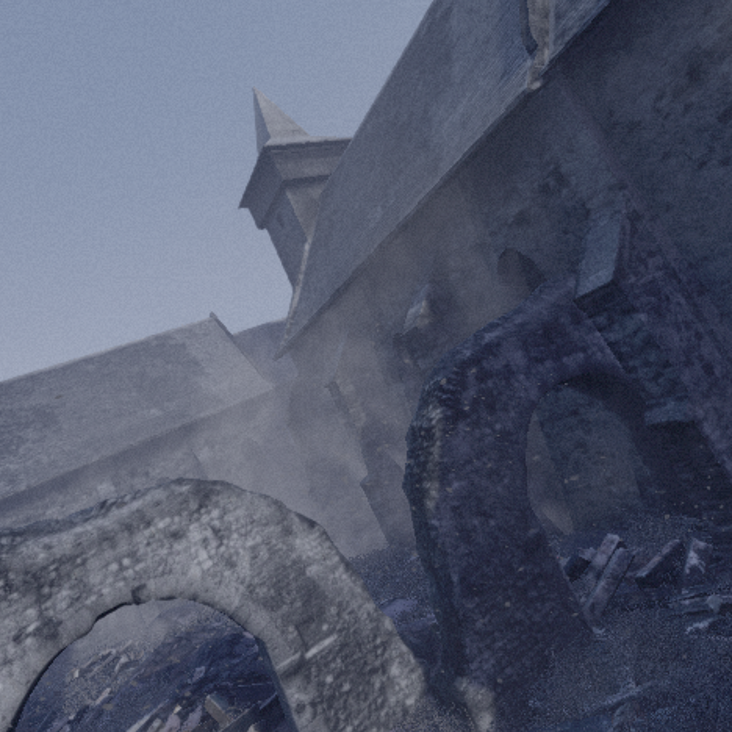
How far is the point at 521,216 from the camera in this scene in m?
8.82

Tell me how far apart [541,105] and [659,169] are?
2029 mm

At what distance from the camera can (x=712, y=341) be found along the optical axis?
711 cm

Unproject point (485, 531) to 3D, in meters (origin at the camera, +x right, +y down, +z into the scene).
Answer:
(1.43, 1.96, 6.38)

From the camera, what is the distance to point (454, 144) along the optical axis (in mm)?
9591

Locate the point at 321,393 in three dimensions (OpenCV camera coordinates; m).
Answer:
(-1.62, 0.89, 17.87)

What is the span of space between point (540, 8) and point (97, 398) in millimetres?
24661

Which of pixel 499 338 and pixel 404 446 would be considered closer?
pixel 499 338

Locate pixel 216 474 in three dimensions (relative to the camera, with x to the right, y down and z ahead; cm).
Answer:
(-692, 488, 2328)

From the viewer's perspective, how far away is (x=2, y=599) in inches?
211

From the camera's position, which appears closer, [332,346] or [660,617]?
[660,617]

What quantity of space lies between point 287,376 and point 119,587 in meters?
22.1

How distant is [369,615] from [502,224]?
6.76 meters

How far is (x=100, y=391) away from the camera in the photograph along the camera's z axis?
25.1m

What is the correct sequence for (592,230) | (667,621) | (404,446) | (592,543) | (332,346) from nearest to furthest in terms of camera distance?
(667,621) → (592,230) → (592,543) → (404,446) → (332,346)

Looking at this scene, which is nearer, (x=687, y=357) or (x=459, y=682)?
(x=459, y=682)

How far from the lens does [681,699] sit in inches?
206

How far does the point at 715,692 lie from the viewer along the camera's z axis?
4856 mm

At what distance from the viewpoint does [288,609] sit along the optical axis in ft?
20.7

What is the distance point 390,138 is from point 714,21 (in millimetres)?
8824

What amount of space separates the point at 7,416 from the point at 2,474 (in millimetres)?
3634

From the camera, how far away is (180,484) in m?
6.39

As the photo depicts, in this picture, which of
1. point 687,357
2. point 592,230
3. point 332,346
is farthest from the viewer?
point 332,346
